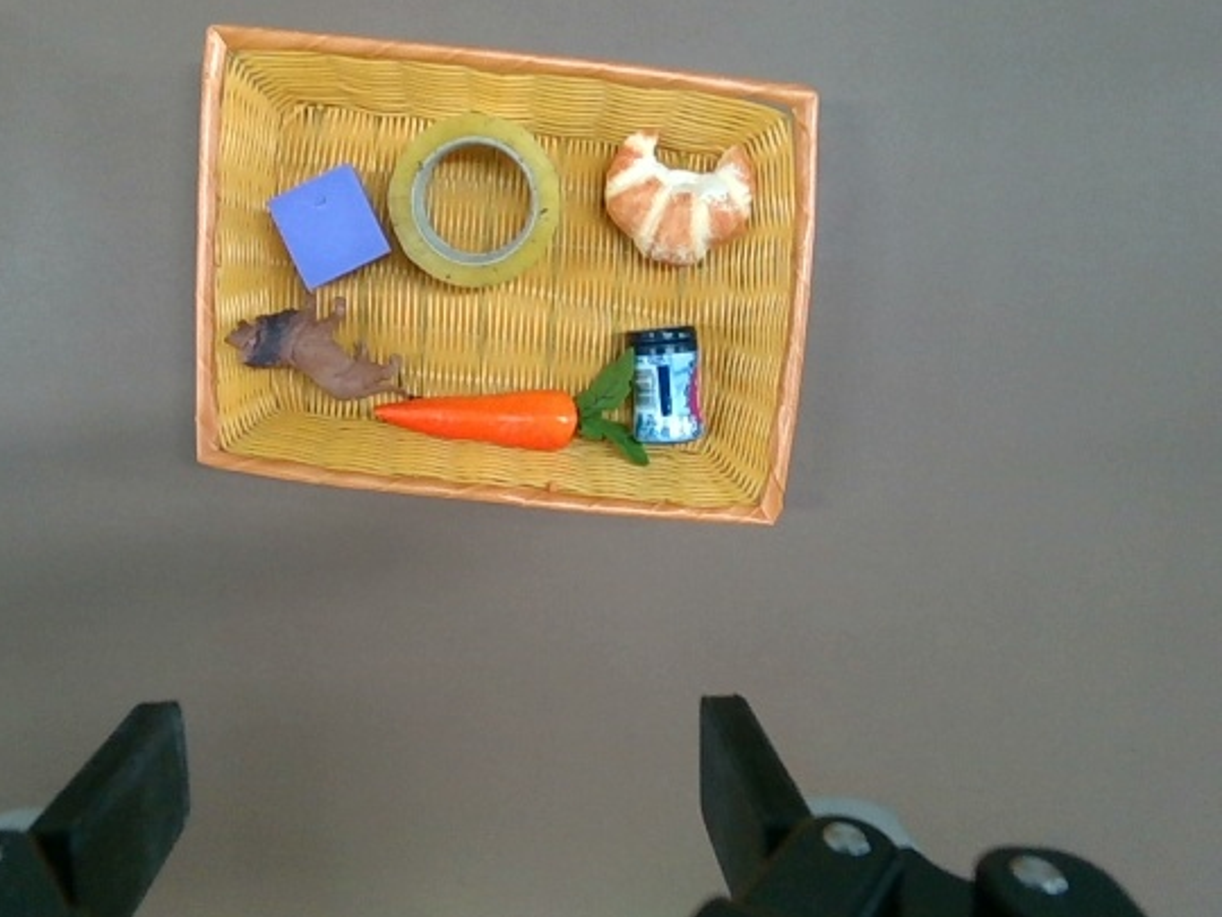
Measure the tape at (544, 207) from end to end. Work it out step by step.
Physical size ≈ 11.4 cm
Endpoints: (401, 249), (544, 154)
Size in pixels = √((544 - 401)² + (249 - 154)²) = 172 px
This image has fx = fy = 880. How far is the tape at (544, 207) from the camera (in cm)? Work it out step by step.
Depth = focal length × physical size / size in pixels = 880 × 11.4 / 172 = 58.3 cm
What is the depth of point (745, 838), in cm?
12.1
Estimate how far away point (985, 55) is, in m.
0.61
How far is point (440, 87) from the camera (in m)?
0.59
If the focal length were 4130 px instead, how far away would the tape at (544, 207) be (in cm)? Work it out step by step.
Depth = focal length × physical size / size in pixels = 4130 × 11.4 / 172 = 273.7 cm
